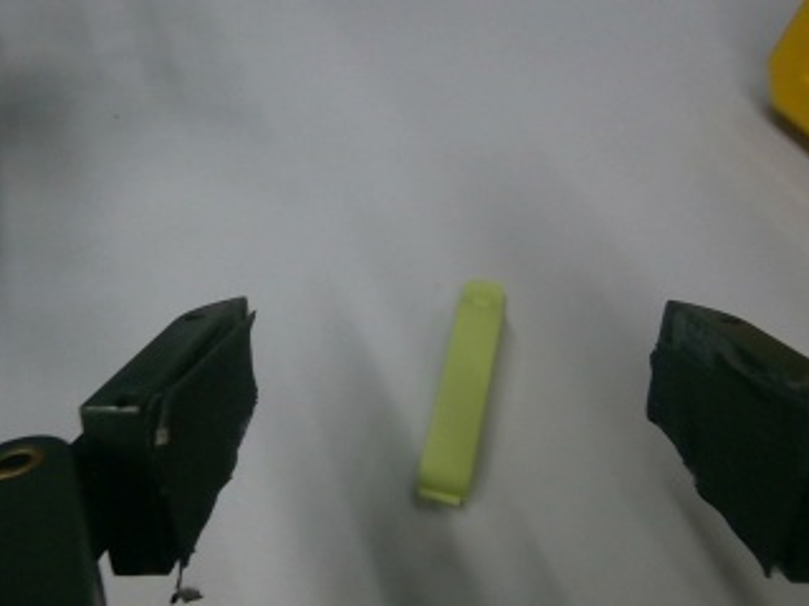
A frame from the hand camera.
Question: I'm about to grab the green clip seen at <463, 390>. How wide is it?
Answer: 1.4cm

Question: What's the depth to the green clip seen at <463, 390>?
Answer: 14.6cm

